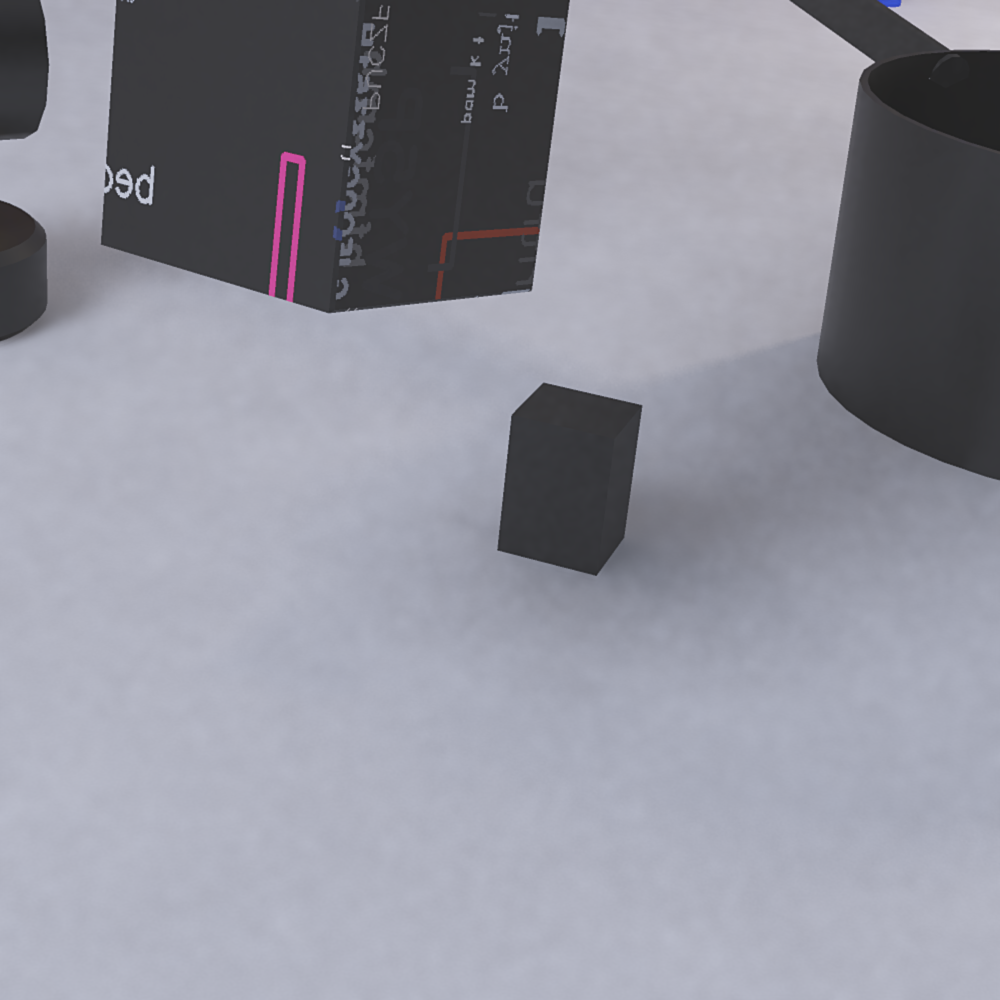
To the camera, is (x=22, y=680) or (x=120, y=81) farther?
(x=22, y=680)

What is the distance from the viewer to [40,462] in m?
0.62

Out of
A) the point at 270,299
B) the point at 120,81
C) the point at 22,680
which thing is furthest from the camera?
the point at 270,299

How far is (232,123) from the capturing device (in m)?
0.39

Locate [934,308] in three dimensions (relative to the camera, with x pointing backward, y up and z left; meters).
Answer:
(-0.672, 0.068, -0.155)

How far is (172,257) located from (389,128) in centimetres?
6.0

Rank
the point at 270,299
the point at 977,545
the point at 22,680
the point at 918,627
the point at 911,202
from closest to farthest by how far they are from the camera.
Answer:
1. the point at 22,680
2. the point at 918,627
3. the point at 977,545
4. the point at 911,202
5. the point at 270,299

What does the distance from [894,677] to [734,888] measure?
0.12 metres

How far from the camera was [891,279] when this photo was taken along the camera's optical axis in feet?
2.25

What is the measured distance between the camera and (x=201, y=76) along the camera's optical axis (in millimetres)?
392

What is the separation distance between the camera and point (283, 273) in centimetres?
38.6

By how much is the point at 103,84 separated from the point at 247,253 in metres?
0.70

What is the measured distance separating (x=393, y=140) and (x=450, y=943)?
0.580 ft

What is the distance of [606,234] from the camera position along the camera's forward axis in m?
0.89

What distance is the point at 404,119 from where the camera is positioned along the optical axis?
0.38 m

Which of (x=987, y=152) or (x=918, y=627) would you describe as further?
(x=987, y=152)

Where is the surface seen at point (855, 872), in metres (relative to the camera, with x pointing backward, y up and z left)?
(-0.460, -0.091, -0.086)

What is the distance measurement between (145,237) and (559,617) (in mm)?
198

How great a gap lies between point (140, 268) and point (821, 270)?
12.21 inches

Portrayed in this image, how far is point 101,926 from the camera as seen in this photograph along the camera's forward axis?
0.42m

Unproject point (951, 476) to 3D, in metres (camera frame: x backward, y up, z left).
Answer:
(-0.677, 0.008, -0.162)

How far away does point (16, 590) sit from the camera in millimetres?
543

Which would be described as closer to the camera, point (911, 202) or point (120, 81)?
point (120, 81)
